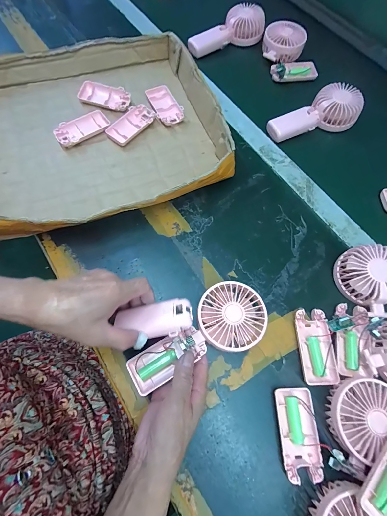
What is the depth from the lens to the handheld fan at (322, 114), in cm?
48.3
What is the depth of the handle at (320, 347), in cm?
34.4
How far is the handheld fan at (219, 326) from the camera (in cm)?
32.5
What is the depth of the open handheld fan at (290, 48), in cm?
55.1
